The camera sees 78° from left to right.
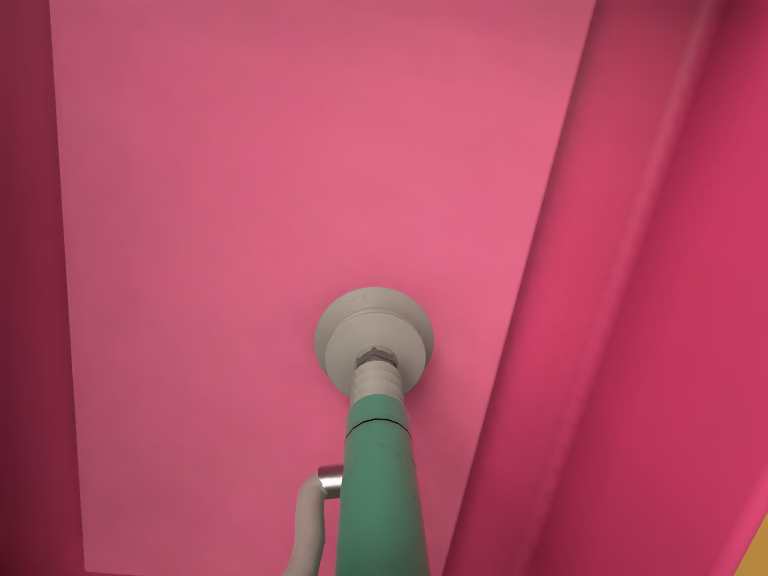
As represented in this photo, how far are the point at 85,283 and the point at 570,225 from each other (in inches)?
6.90

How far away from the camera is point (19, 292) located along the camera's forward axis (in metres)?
0.177

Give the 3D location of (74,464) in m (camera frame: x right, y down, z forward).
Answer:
(-0.132, 0.075, 0.203)

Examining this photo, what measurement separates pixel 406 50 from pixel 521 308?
10.3cm

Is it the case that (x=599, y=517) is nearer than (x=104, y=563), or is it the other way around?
(x=599, y=517)

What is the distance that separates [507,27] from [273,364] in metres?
0.138

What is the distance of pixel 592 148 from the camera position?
6.66 inches

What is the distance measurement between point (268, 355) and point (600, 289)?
0.430ft

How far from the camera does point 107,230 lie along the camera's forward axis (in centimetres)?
16.0

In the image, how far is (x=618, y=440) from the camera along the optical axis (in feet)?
0.575

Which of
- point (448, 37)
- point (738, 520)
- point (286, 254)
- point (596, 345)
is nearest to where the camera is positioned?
point (738, 520)

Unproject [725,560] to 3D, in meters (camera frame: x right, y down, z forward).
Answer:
(0.090, 0.072, 0.126)

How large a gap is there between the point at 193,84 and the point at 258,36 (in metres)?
0.025

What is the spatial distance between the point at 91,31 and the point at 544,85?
138 mm

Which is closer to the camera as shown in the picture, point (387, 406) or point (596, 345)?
point (387, 406)

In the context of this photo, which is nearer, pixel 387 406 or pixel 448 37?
pixel 387 406

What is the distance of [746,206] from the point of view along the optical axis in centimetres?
13.3

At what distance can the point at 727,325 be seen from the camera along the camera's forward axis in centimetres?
13.4

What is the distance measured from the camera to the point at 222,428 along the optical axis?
0.188 metres

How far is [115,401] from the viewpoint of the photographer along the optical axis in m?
0.182

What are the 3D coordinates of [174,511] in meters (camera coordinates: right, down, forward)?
(-0.088, 0.094, 0.201)

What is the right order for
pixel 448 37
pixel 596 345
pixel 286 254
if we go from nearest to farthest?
1. pixel 448 37
2. pixel 286 254
3. pixel 596 345

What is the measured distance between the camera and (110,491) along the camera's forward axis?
0.642 ft
